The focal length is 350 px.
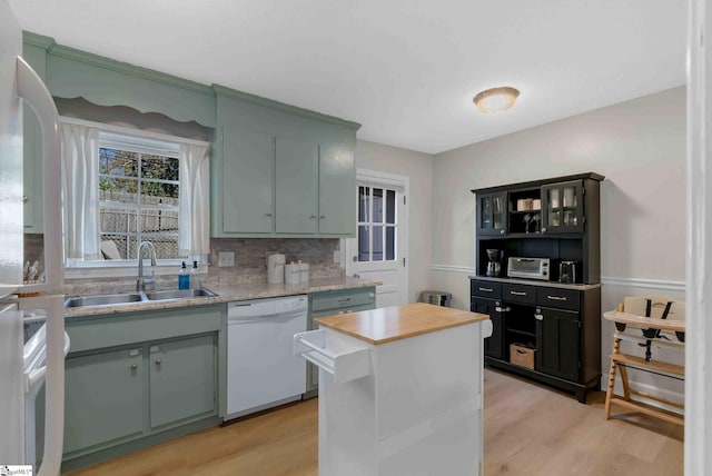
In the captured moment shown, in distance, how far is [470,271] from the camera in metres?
4.22

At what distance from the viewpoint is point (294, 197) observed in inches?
122

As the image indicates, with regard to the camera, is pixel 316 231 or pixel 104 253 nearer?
pixel 104 253

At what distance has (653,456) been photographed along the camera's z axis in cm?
214

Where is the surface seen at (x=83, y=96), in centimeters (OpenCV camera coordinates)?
(-176, -92, 225)

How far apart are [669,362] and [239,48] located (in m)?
3.87

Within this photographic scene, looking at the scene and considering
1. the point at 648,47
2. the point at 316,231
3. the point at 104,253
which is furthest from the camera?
the point at 316,231

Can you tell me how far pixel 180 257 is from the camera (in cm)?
289

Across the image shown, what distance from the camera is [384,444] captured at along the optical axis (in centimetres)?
138

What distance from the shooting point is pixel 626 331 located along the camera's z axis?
114 inches

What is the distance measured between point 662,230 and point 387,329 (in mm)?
2669

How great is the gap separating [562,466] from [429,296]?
2400 mm

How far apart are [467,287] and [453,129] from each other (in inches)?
73.0

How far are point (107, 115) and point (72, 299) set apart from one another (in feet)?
4.37

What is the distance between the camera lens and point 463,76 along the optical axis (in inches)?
99.7

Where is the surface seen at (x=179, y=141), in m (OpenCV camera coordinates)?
(-1.39, -0.76, 2.75)

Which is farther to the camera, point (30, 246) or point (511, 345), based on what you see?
point (511, 345)

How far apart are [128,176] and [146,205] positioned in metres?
0.25

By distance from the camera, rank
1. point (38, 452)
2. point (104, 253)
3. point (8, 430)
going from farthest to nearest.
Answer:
1. point (104, 253)
2. point (38, 452)
3. point (8, 430)

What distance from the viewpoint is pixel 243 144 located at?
2.82 meters

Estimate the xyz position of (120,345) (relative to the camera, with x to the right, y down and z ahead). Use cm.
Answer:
(-139, 64, 206)

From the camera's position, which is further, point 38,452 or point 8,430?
point 38,452

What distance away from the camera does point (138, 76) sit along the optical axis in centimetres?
242
